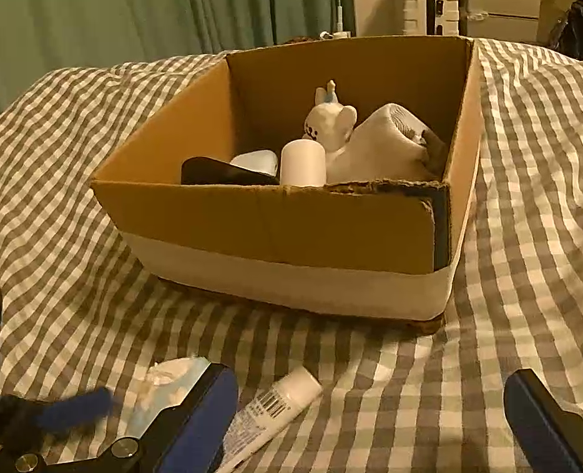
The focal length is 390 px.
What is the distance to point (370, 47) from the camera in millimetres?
274

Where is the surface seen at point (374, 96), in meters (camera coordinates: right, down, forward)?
(0.065, -0.118, 0.301)

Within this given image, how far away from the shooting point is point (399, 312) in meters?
0.195

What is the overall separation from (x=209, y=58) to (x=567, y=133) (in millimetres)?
517

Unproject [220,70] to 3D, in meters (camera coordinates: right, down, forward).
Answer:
(-0.070, -0.149, 0.323)

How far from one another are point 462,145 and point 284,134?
0.230m

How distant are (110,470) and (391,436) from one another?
110 millimetres

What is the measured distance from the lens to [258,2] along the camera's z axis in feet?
6.552

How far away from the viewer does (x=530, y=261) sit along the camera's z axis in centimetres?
19.1

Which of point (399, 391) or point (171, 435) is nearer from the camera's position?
point (171, 435)

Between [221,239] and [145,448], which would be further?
[221,239]

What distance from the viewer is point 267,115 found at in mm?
356

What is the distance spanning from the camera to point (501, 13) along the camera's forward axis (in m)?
1.453

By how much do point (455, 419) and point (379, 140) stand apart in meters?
0.163

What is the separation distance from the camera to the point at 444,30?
60.70 inches

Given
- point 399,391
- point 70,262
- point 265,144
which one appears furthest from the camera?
point 265,144

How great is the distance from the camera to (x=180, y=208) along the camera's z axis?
0.194 metres

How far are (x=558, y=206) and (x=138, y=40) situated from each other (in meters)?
1.692

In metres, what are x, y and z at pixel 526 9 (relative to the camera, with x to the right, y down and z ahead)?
(1.087, -1.184, 1.414)

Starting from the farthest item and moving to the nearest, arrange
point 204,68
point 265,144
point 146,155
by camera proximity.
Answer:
point 204,68 → point 265,144 → point 146,155

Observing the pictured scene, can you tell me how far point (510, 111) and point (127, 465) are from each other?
383 mm

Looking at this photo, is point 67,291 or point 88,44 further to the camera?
point 88,44

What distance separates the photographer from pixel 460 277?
0.217 m
